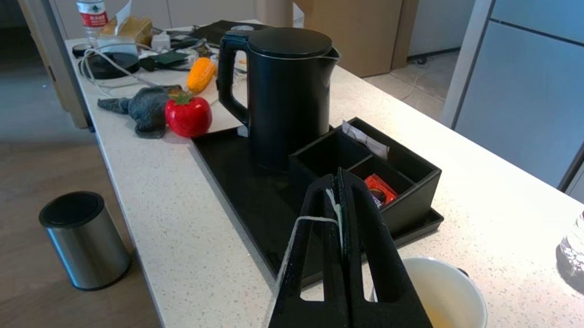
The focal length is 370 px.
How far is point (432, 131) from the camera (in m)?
0.71
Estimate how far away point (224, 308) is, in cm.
38.9
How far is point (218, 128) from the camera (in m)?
0.71
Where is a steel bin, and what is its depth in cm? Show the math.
Location: (84, 238)
Edge pixels: (63, 195), (109, 285)
Span in pixels = √((109 - 63)² + (285 - 195)²) = 101 px
Actual span ≈ 39.2 cm
Depth = focal length · actual span / span in pixels = 370 · 39.2 / 101 = 143.6 cm
